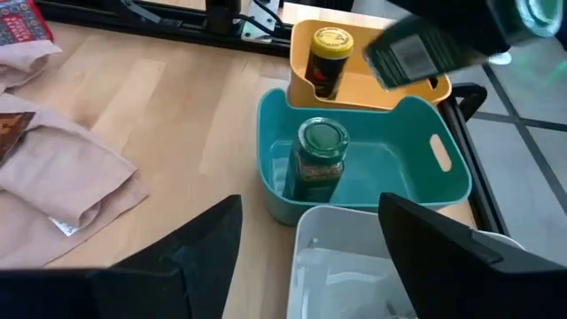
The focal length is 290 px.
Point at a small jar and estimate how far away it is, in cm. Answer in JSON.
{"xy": [331, 41], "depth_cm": 33.6}
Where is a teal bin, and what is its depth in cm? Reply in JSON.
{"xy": [392, 164], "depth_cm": 37.6}
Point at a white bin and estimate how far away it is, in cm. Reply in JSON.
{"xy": [345, 286], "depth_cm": 27.8}
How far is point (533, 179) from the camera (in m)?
1.51
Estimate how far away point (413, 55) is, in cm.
19.7
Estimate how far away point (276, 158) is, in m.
0.36
